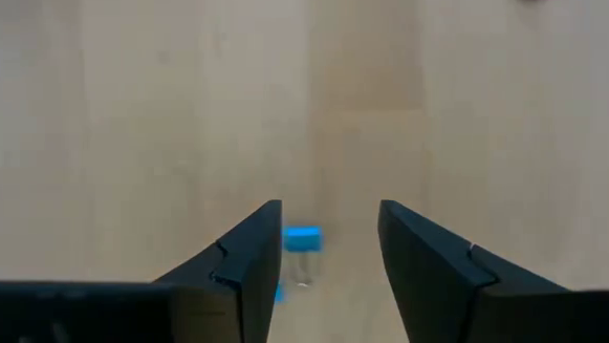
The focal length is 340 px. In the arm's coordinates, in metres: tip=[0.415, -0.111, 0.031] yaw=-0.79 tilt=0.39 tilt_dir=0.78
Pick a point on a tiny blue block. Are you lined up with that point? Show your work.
Tiny blue block: at (302, 239)
Where the gripper would land: (314, 204)
Offset right in the image ≈ -0.006 m
Offset up in the image ≈ -0.014 m
Image right, in the arm's axes = (cos(yaw), sin(yaw)) = (cos(-0.79), sin(-0.79)) = (0.704, -0.710)
Image up, in the arm's axes = (-sin(yaw), cos(yaw)) = (0.710, 0.704)
Move = offset right × image right + offset up × image up = -0.006 × (0.704, -0.710) + (-0.014) × (0.710, 0.704) = (-0.014, -0.006) m
Target = tip + move = (0.415, -0.111) + (-0.014, -0.006) = (0.401, -0.117) m
Distance to move = √((-0.014)² + (-0.006)²) = 0.015 m
Lined up (within 0.02 m)? 0.015 < 0.02, so yes
